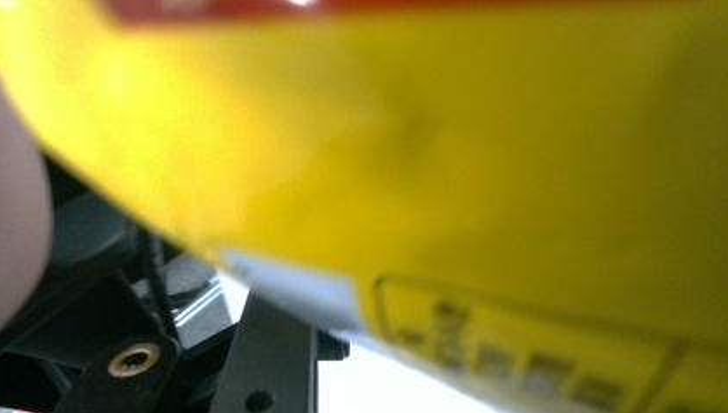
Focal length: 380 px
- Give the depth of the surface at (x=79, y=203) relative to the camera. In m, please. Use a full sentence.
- The z-distance from the camera to the surface at (x=79, y=203) is 0.300 m.
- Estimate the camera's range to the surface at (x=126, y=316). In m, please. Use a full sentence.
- Seen from the camera, the surface at (x=126, y=316) lies at a depth of 0.309 m.
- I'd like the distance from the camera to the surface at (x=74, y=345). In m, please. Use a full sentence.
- The distance between the lens and the surface at (x=74, y=345) is 0.294 m.
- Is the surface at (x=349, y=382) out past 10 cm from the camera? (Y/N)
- Y
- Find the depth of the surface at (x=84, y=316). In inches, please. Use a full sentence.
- Looking through the camera, the surface at (x=84, y=316) is about 11.3 in away.
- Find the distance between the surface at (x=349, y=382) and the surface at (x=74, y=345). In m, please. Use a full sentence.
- In the real scene, the surface at (x=349, y=382) and the surface at (x=74, y=345) are separated by 0.235 m, point to point.
